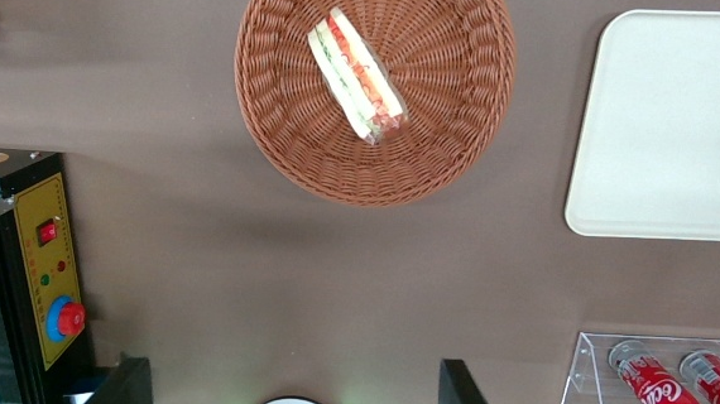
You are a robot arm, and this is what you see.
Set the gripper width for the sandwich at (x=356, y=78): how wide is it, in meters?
0.054 m.

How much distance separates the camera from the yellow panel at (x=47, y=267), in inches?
23.2 in.

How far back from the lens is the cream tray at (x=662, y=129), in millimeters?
573 mm.

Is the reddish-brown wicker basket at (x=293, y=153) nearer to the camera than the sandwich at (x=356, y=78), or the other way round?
The sandwich.

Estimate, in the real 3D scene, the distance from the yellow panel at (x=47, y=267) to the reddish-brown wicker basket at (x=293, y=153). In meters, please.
0.330 m.

